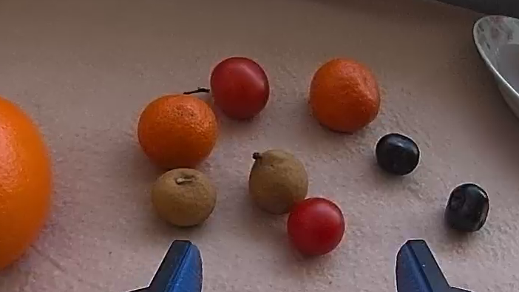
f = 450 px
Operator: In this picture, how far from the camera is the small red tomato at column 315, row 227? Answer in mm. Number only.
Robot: 184
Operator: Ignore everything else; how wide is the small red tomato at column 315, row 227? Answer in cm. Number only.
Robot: 2.5
